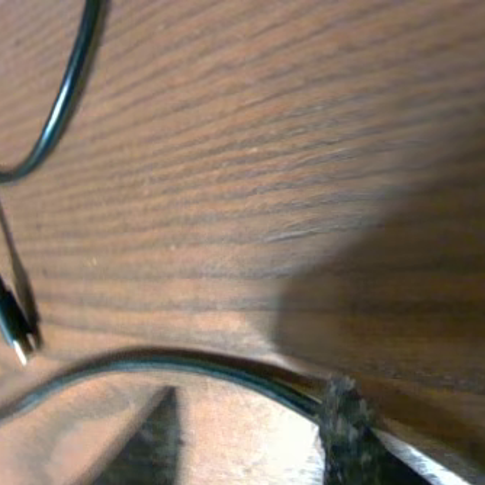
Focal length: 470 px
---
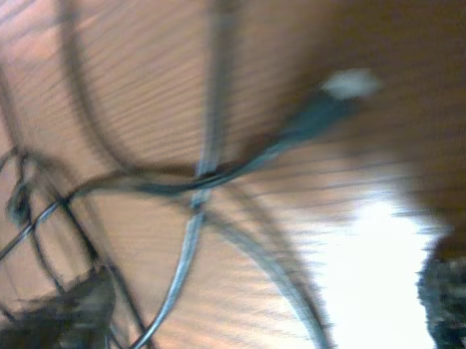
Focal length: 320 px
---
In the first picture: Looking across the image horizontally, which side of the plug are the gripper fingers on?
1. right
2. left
1
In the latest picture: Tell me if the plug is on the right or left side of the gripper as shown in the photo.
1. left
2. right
2
